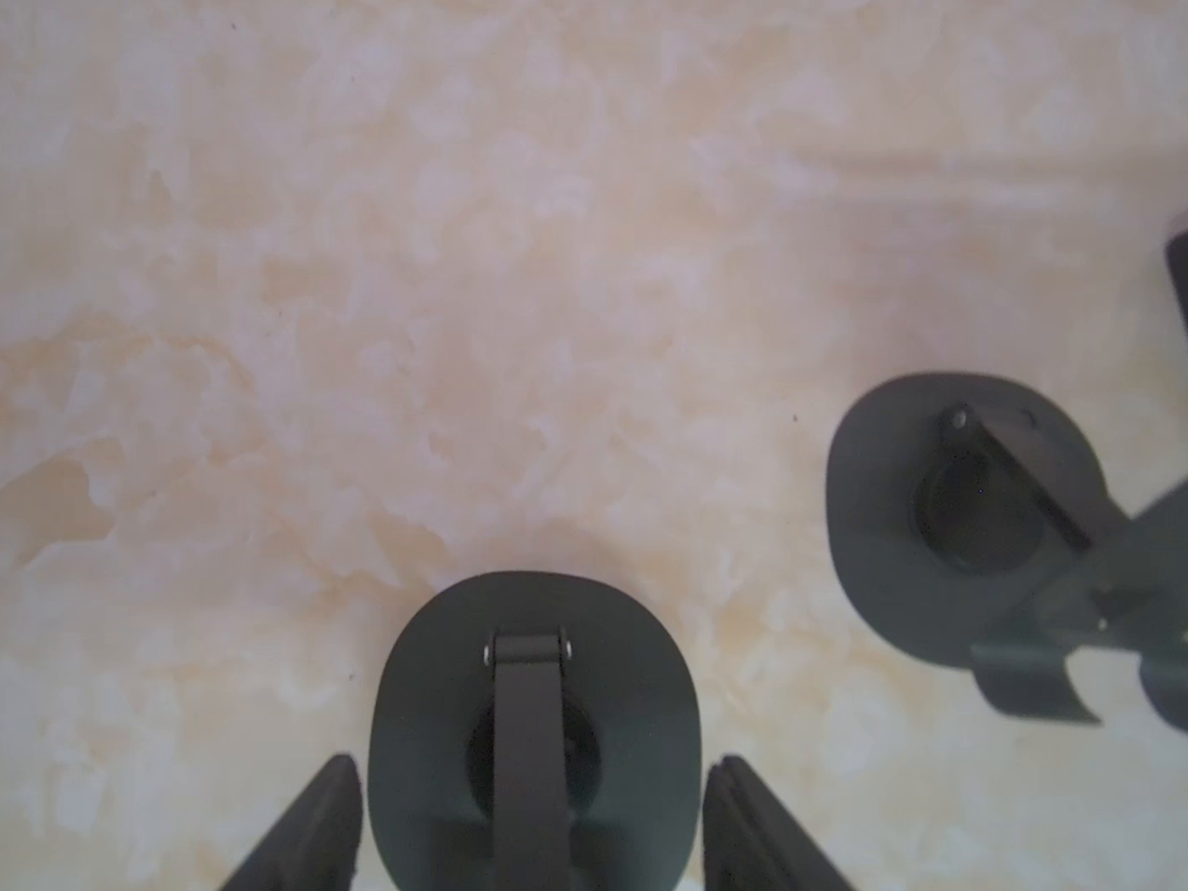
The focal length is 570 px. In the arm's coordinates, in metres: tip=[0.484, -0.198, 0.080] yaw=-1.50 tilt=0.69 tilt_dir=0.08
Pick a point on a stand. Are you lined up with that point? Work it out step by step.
Stand: pixel (532, 729)
Going straight down, the gripper lands at: (527, 762)
Gap right in the picture ~ 0.001 m
Gap up in the picture ~ 0.004 m
Picture right, in the arm's axes = (cos(yaw), sin(yaw)) = (cos(-1.50), sin(-1.50)) = (0.071, -0.997)
Picture up, in the arm's axes = (-sin(yaw), cos(yaw)) = (0.997, 0.071)
Move = gap right * picture right + gap up * picture up = 0.001 * (0.071, -0.997) + 0.004 * (0.997, 0.071) = (0.004, -0.001) m
Goal = tip + move = (0.484, -0.198) + (0.004, -0.001) = (0.488, -0.199) m
Distance to move = sqrt(0.004**2 + (-0.001)**2) = 0.004 m
Lined up (within 0.02 m)? 0.004 < 0.02, so yes
